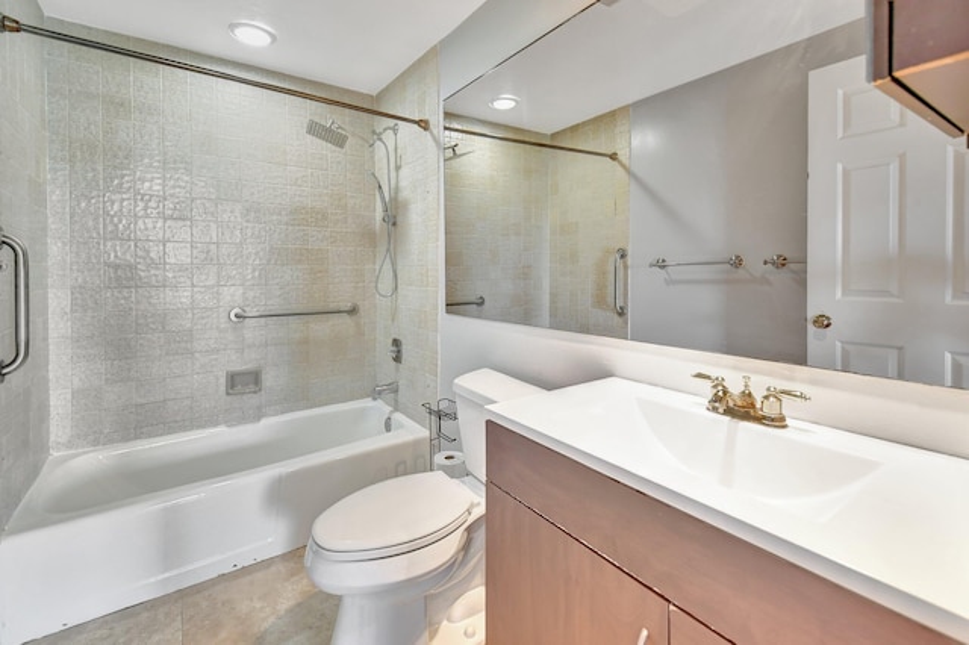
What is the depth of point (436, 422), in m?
2.19
